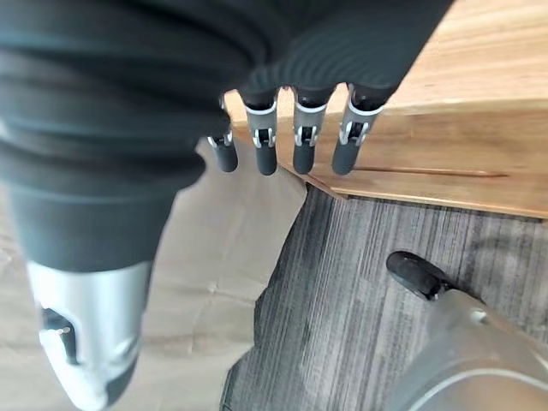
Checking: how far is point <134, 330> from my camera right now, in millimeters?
73 mm
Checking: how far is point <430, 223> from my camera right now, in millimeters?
595 mm
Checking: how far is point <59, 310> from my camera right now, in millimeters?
60 mm
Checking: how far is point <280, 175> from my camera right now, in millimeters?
587 mm
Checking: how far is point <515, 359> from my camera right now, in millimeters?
210 mm
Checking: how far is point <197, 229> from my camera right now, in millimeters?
447 mm
